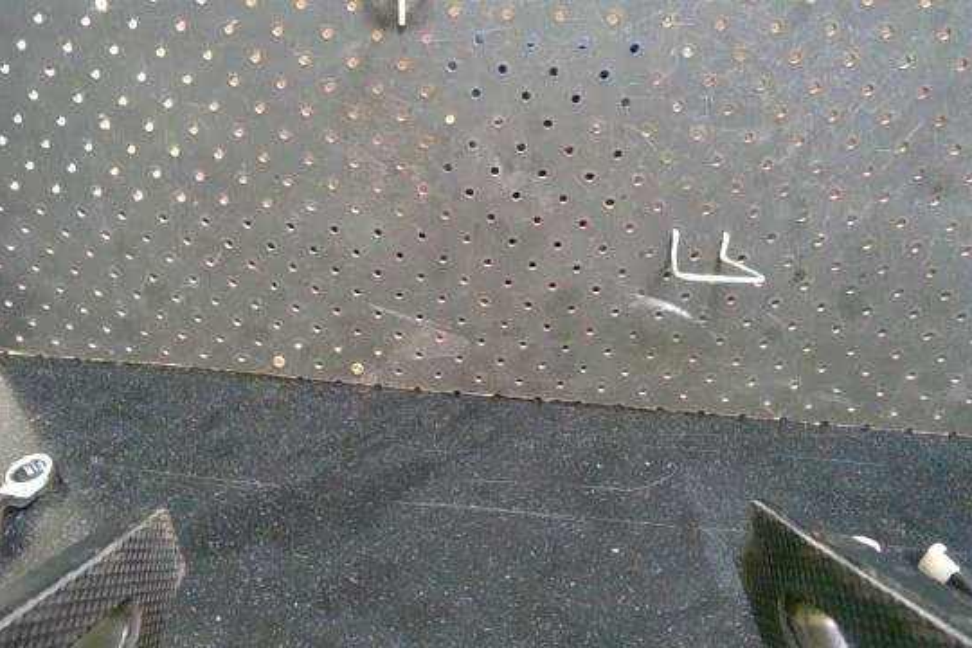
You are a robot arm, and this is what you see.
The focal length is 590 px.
Prompt: which way should the wrench near [31, 474] move sideways to be horizontally centered in the image? one word please.
Response: right

Prompt: Which direction, right or left, gets the wrench near [31, 474] over to the pegboard near [279, 188]?
Response: right

Prompt: Is 0.4 metres forward too short, in the sense that the gripper's fingertips would stop short of the pegboard near [279, 188]?
Response: no

